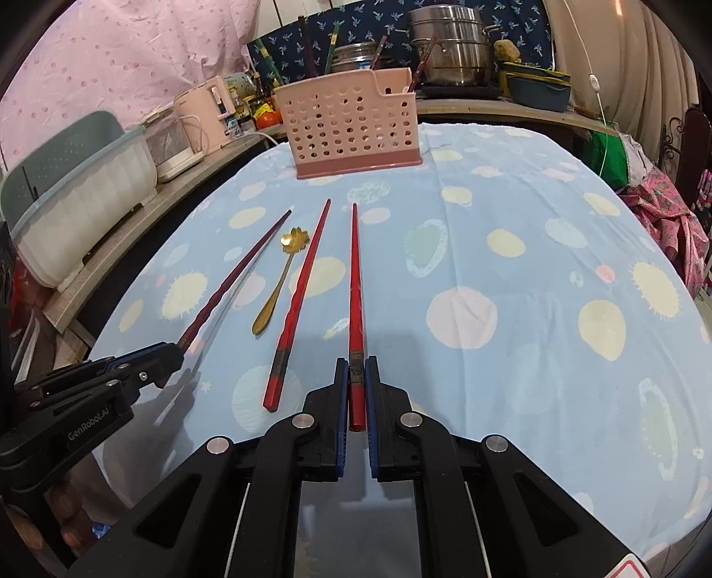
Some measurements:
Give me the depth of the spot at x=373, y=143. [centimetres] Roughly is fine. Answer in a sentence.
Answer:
The spot at x=373, y=143 is at a depth of 33 centimetres.
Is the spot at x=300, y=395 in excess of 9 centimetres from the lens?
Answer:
Yes.
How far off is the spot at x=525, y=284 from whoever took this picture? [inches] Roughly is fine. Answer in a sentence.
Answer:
The camera is separated from the spot at x=525, y=284 by 7 inches.
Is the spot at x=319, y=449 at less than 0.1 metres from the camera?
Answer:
Yes.
